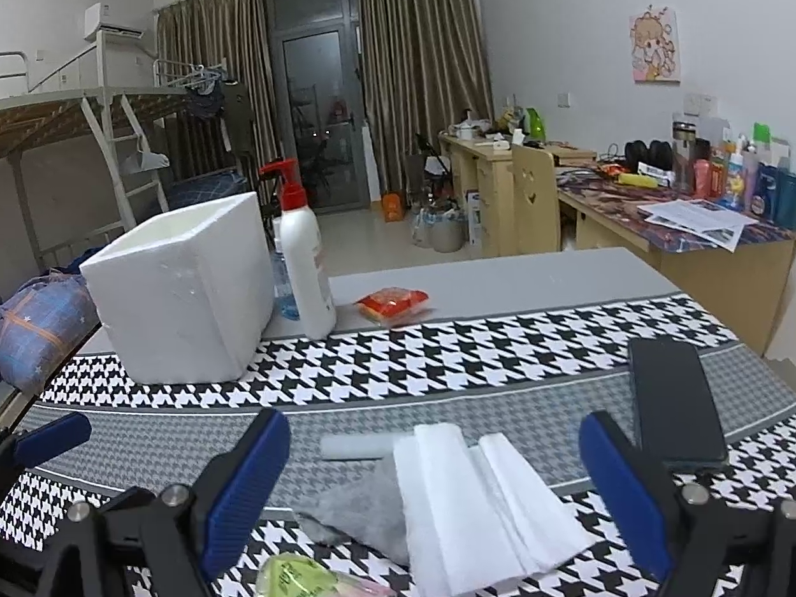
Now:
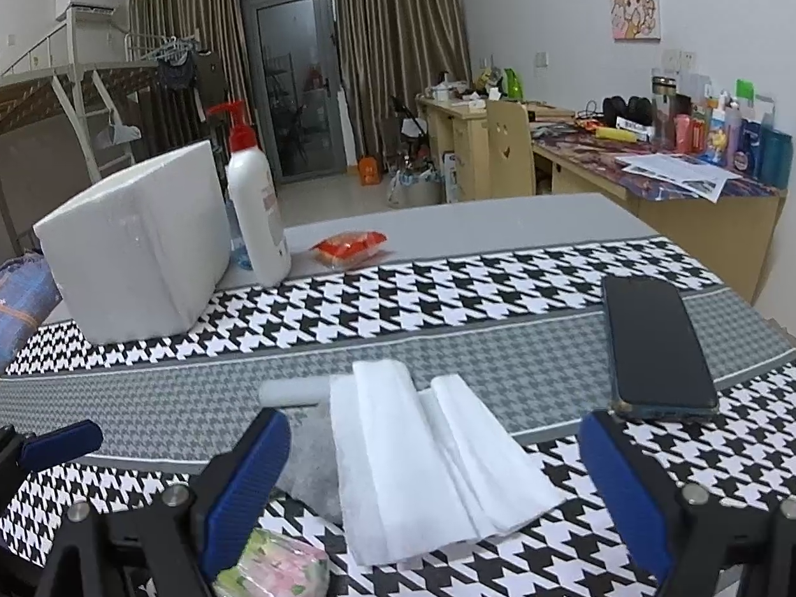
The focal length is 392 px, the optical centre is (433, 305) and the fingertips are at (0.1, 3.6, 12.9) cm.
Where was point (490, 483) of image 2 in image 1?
[534, 528]
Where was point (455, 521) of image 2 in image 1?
[506, 561]
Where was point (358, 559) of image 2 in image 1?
[422, 594]
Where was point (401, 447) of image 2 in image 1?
[459, 499]
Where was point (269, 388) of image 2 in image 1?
[328, 442]
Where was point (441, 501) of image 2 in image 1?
[494, 544]
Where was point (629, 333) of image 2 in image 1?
[653, 393]
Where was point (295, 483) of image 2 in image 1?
[367, 532]
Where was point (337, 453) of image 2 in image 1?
[404, 505]
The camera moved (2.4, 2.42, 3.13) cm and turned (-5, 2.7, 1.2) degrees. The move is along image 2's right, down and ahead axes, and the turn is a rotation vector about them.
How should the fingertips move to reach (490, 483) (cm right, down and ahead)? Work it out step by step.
Same point in image 1: (534, 528)
Lens distortion: too large to triangulate
Depth ≈ 17.9 cm
Right of the camera ≈ 2.9 cm
Down from the camera ≈ 8.9 cm
From the fingertips = (right, down, depth) − fingertips = (2.9, 8.9, 17.9) − (0.1, 3.6, 12.9) = (2.8, 5.3, 5.0) cm
Between the fingers? no
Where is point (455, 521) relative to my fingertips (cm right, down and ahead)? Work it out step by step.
Same point in image 1: (506, 561)
Lens distortion: too large to triangulate
Depth ≈ 15.6 cm
Right of the camera ≈ 1.0 cm
Down from the camera ≈ 9.7 cm
From the fingertips = (right, down, depth) − fingertips = (1.0, 9.7, 15.6) − (0.1, 3.6, 12.9) = (0.9, 6.1, 2.7) cm
Between the fingers? no
